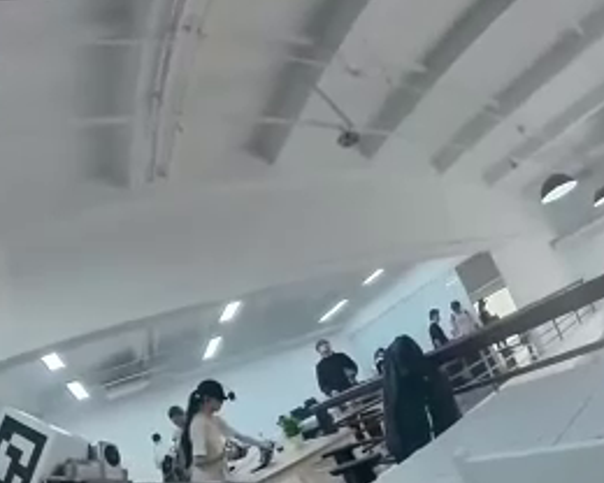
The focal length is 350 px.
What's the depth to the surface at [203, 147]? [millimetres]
Approximately 3517 mm.
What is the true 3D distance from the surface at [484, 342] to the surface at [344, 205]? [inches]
Approximately 109.7 in.
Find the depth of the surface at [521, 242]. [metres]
Approximately 5.056 m.
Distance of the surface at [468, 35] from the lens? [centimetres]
Approximately 327.0 cm.
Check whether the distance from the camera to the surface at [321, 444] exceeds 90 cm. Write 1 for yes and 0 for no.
1
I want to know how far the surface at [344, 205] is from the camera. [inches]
Approximately 158.7 in.
